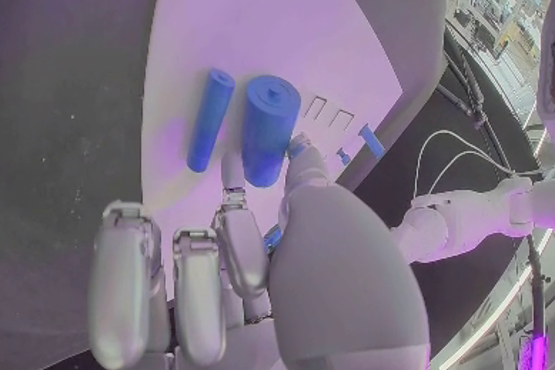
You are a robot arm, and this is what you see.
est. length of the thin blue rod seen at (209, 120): 51 millimetres
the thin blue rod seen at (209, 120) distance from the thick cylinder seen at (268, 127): 34 millimetres
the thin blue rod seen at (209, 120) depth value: 95 millimetres
